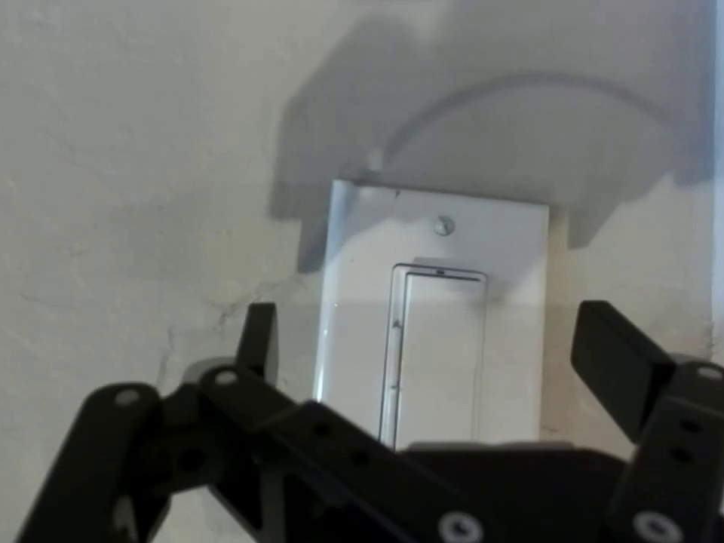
3D distance between the cover plate at (514, 316) and the rocker switch at (441, 354) (cm) = 3.0
the point at (44, 288) / the screw at (443, 226) distance (cm) = 13.5
distance from camera to the rocker switch at (441, 354) (cm) = 18.5
distance camera to the screw at (443, 226) (cm) = 19.2
the point at (492, 86) distance from lens (cm) = 20.8
the point at (357, 409) distance to camera (cm) = 18.1
the cover plate at (514, 316) camera depth (cm) = 19.4
